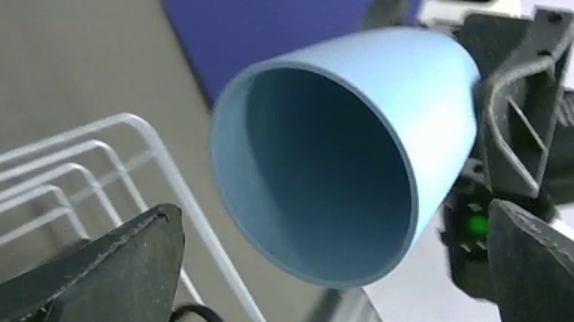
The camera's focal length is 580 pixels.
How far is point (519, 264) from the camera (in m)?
0.120
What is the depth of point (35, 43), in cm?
54.6
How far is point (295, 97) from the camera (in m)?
0.225
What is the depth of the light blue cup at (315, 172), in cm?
21.7
